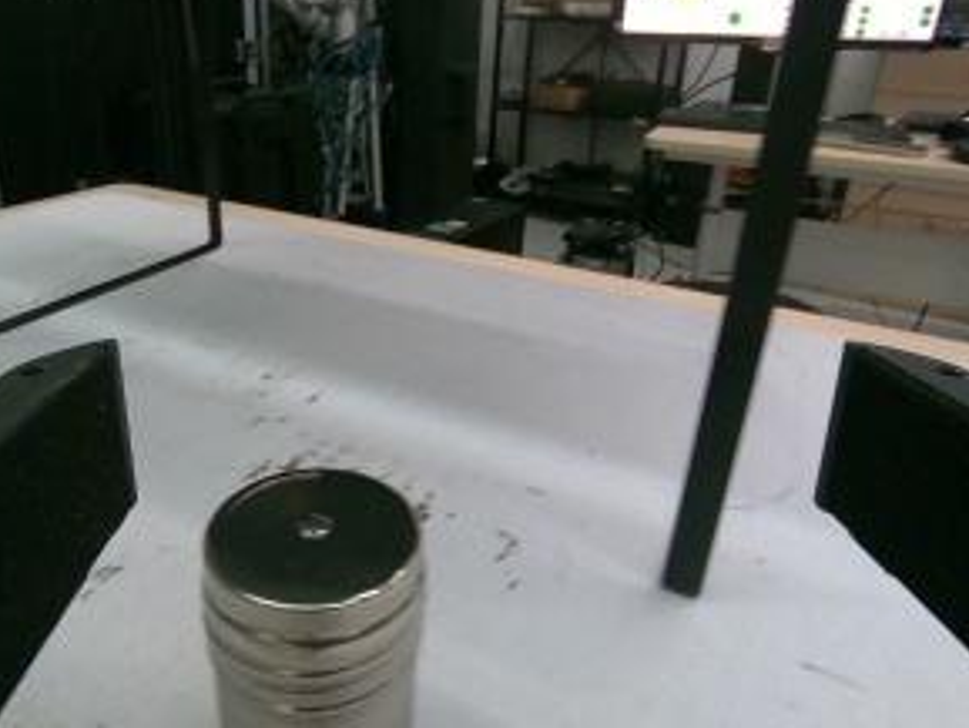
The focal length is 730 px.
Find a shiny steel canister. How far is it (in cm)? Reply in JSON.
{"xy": [313, 568], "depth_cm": 12.5}
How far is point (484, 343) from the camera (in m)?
0.396
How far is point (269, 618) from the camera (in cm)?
11.8
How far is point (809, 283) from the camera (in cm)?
163.4
